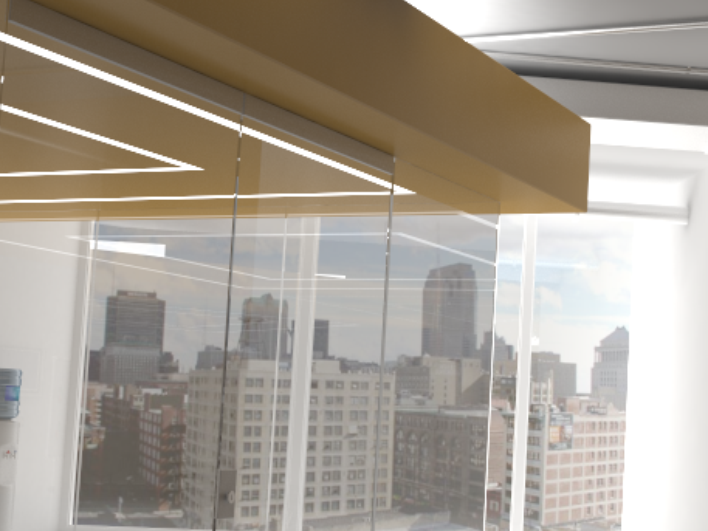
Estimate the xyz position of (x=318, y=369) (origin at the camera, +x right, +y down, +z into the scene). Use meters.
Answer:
(-0.20, 0.60, 7.96)

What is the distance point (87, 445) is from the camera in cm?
622

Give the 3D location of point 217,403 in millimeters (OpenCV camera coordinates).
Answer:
(-687, 704, 7088)

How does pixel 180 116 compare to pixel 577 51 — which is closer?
pixel 180 116

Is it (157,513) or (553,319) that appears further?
(553,319)

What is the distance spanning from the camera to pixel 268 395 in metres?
7.50

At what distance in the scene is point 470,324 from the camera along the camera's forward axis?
386 inches

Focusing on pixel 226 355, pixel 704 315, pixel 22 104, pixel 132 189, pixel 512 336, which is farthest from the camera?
pixel 512 336

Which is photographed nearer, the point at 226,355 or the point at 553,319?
the point at 226,355

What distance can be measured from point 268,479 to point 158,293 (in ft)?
4.59

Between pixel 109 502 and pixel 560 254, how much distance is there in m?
12.1

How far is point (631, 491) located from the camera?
56.4 feet

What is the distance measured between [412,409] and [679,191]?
304 inches

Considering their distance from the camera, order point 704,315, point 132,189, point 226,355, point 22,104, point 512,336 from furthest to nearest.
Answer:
point 512,336 > point 704,315 > point 226,355 > point 132,189 > point 22,104

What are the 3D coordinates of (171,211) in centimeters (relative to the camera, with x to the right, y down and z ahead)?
(-87, -26, 676)

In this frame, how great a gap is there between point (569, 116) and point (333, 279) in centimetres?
294

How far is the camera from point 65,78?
6.11 metres

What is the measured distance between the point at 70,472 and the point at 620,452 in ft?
40.8

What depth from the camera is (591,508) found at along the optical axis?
17443 millimetres

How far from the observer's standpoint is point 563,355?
1766 cm

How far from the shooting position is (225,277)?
282 inches

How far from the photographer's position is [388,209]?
8.72 m

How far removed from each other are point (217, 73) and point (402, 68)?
1277 millimetres
